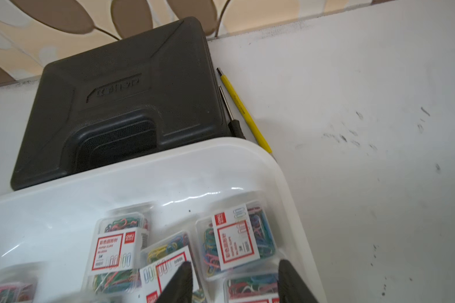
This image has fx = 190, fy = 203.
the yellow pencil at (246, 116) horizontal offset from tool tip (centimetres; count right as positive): 1.6
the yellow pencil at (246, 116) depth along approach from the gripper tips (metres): 0.195
